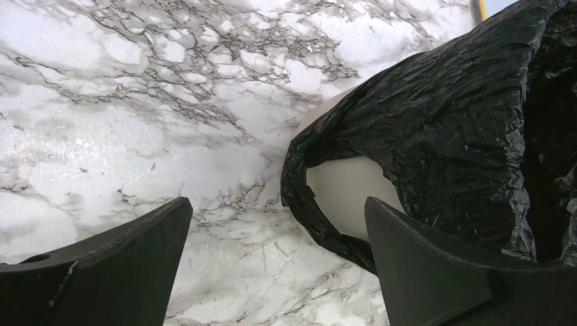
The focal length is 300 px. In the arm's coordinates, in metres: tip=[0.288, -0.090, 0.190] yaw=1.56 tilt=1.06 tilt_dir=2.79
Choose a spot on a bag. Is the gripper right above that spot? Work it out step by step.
Bag: at (459, 118)
Where the gripper would land: (193, 198)
Gap right in the picture ~ 0.080 m
Gap up in the picture ~ 0.044 m
Picture right, in the arm's axes = (cos(yaw), sin(yaw)) = (cos(1.56), sin(1.56)) = (0.011, 1.000)
Picture up, in the arm's axes = (-sin(yaw), cos(yaw)) = (-1.000, 0.011)
Move = gap right * picture right + gap up * picture up = 0.080 * (0.011, 1.000) + 0.044 * (-1.000, 0.011) = (-0.043, 0.080) m
Goal = tip + move = (0.288, -0.090) + (-0.043, 0.080) = (0.245, -0.010) m
Length of the move = sqrt((-0.043)**2 + 0.080**2) = 0.091 m
Lined up (within 0.02 m)? 0.091 >= 0.02, so no
